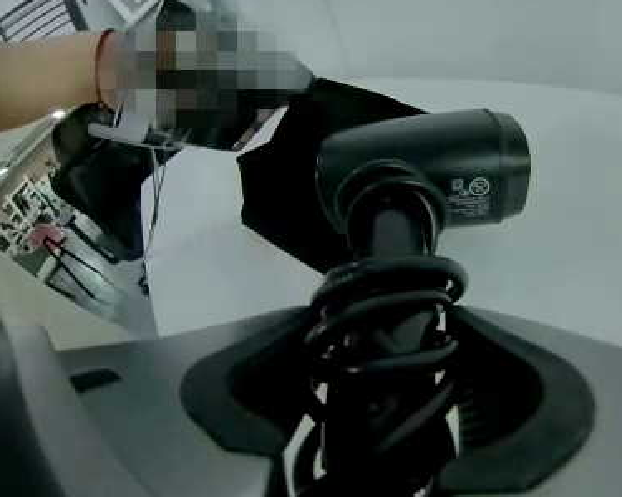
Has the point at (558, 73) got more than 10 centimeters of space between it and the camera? yes
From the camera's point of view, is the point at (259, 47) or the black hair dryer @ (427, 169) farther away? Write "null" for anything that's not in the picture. point at (259, 47)
